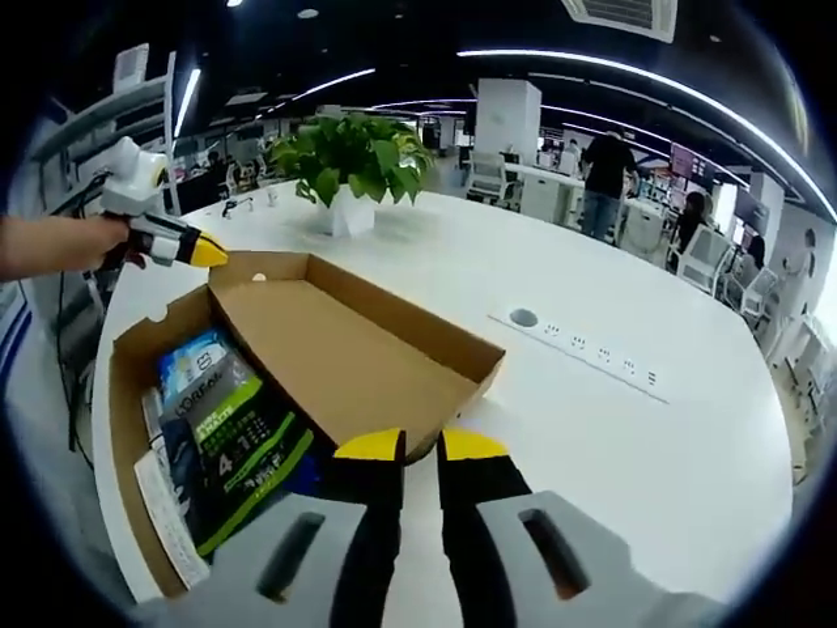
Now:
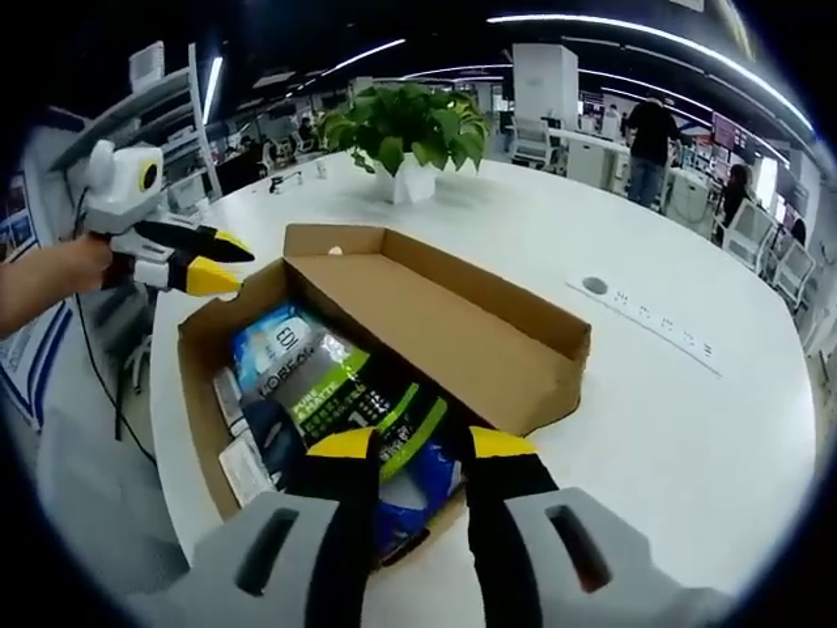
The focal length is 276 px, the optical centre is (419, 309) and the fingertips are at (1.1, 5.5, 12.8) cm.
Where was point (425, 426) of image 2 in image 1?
[294, 454]
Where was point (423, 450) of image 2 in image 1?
[291, 477]
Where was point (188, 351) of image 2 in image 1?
[120, 366]
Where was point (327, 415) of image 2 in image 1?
[221, 436]
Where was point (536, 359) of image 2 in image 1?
[443, 387]
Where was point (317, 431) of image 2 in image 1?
[212, 450]
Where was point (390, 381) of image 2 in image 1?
[272, 410]
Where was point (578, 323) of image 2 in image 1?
[493, 350]
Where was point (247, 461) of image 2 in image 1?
[155, 472]
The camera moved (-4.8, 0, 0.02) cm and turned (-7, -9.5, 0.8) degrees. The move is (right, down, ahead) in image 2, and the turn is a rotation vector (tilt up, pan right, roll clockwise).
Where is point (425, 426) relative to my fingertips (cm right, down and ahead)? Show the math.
In image 1: (294, 454)
Lens distortion: too large to triangulate
Depth ≈ 14.2 cm
Right of the camera ≈ 0.4 cm
Down from the camera ≈ 6.5 cm
Offset = (right, down, depth) - fingertips = (0.4, 6.5, 14.2) - (1.1, 5.5, 12.8) = (-0.7, 1.0, 1.4) cm
Between the fingers? maybe
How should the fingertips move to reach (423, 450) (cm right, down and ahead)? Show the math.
In image 1: (291, 477)
Lens distortion: too large to triangulate
Depth ≈ 15.5 cm
Right of the camera ≈ 0.2 cm
Down from the camera ≈ 8.8 cm
Offset = (right, down, depth) - fingertips = (0.2, 8.8, 15.5) - (1.1, 5.5, 12.8) = (-0.9, 3.3, 2.7) cm
Between the fingers? no
